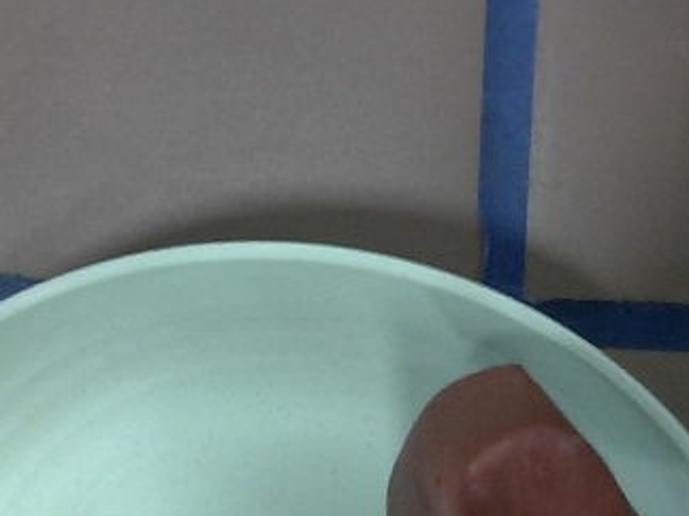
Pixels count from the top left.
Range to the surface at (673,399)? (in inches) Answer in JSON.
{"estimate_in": 7.7}

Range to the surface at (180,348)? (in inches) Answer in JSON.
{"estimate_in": 7.8}

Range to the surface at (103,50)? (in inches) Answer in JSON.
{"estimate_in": 7.9}

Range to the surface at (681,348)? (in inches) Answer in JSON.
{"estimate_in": 7.7}

